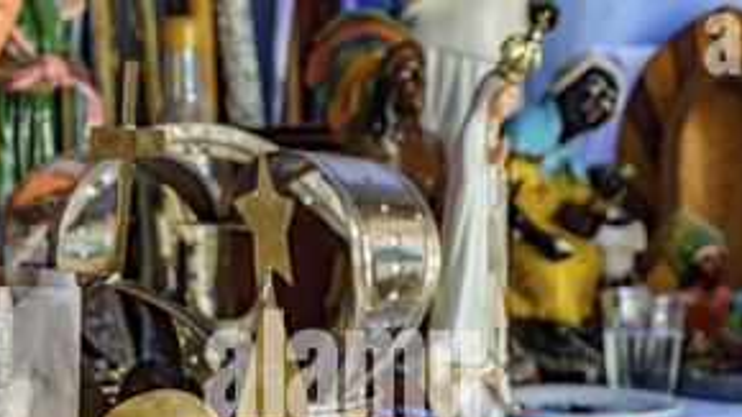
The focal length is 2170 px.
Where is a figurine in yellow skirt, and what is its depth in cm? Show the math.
Location: (559, 221)
Endpoints: (546, 377), (571, 62)
Size in pixels = sqrt((571 - 546)**2 + (377 - 62)**2) = 316 px
Actual size ~ 29.5 cm
Depth = focal length * actual size / size in pixels = 2170 * 29.5 / 316 = 202.6 cm
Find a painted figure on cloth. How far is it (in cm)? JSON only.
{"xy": [477, 264], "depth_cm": 159.8}
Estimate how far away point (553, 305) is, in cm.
197.3
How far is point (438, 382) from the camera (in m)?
1.573
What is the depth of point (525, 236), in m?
1.969
